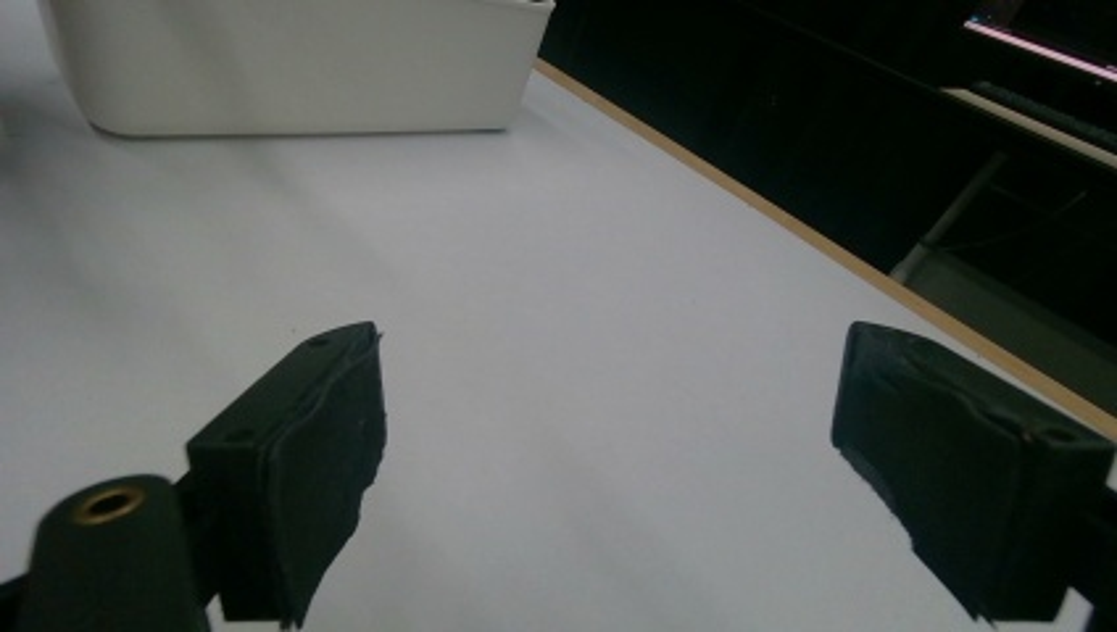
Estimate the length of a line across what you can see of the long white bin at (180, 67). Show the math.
Physical size: about 25.9 cm
Edges: (64, 68), (528, 68)
Apparent size = 528 - 64 = 464 px
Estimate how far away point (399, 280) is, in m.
0.267
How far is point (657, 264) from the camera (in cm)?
35.5
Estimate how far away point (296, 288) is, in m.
0.242
